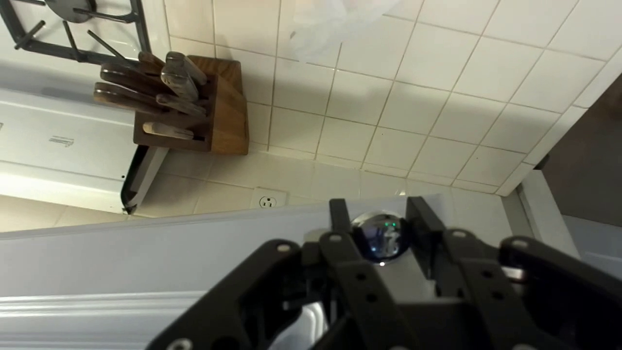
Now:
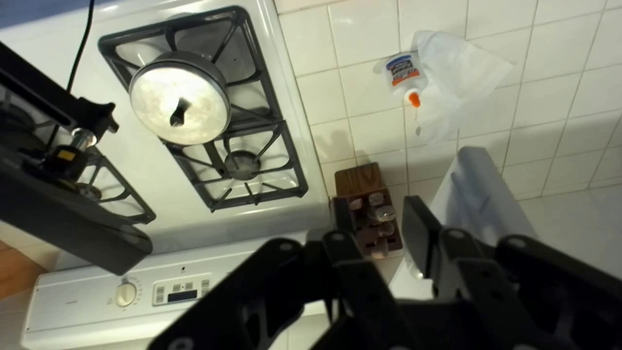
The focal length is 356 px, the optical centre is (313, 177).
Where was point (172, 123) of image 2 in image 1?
out of view
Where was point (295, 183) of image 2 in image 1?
[137, 52]
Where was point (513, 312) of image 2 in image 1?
on the gripper
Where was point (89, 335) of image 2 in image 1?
out of view
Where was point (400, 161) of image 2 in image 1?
[266, 72]
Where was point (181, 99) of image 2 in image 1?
out of view
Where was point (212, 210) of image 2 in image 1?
[16, 45]
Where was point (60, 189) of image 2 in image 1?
out of view
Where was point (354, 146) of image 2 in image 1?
[213, 25]
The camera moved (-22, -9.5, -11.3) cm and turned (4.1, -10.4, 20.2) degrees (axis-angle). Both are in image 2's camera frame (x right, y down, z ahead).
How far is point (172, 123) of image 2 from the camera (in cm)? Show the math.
Match in image 1: out of view, so can't triangulate
Depth ≈ 55.7 cm
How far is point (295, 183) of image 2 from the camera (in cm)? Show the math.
Match in image 1: (137, 52)
Lens distortion: small
Without the rotation = (137, 52) rotated by (-4.1, 10.4, -20.2) degrees = (188, 139)
Shift in x = 188 − 295 = -107 px
Pixels from centre = 188 − 313 = -125 px
Depth = (focal length × move right − pixels from centre × move ahead) ÷ shift = (356 × (-22) − (-125) × (-11.3)) ÷ (-107) = (-7832 − 1412.5) ÷ (-107) = -9244.5 ÷ (-107) = 86.4 cm
